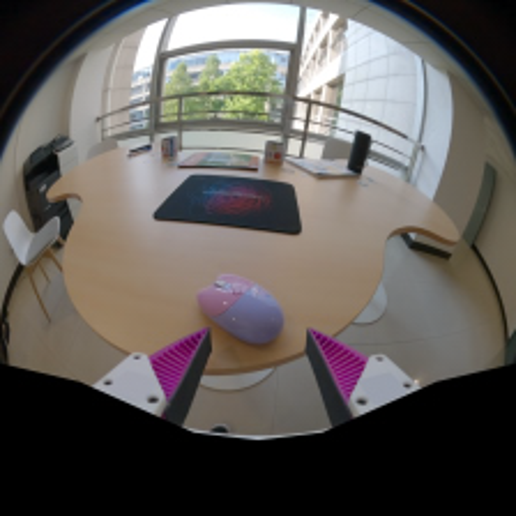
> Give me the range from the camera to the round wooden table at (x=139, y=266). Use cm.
26.5
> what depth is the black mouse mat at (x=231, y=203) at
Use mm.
421
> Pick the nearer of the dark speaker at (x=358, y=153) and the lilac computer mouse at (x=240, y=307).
lilac computer mouse
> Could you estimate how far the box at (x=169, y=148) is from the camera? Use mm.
675
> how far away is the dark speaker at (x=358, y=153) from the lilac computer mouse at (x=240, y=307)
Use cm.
88.8
